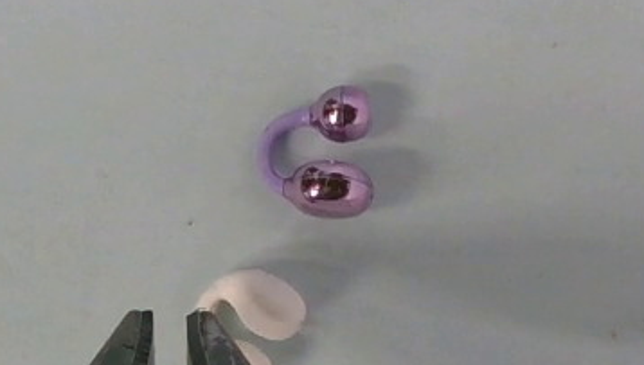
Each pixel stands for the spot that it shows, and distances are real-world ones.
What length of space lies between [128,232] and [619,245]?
0.376 feet

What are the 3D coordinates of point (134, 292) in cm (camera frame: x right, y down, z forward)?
(-4.4, 2.5, 17.5)

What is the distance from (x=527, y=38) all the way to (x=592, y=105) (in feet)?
0.071

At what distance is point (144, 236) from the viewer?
0.574 feet

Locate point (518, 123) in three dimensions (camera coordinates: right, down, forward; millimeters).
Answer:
(44, -13, 191)

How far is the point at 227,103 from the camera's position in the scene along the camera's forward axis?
0.585ft

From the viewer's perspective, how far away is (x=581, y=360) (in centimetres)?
19.5

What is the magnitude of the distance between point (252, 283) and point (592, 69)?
0.092 m

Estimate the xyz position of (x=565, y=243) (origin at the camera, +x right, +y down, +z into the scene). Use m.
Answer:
(0.055, 0.015, 0.193)

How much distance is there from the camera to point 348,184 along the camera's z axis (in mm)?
169

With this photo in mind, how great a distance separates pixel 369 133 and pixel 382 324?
0.044 meters

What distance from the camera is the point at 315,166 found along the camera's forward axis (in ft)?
0.558

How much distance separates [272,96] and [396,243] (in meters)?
0.045

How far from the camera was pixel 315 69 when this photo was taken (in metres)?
0.182

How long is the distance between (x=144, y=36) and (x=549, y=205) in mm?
101

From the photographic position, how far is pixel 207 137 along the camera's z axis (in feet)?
0.582

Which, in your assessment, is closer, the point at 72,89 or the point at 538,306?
the point at 72,89

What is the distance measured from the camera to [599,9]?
194 mm

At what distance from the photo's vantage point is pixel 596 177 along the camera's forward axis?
19.4cm
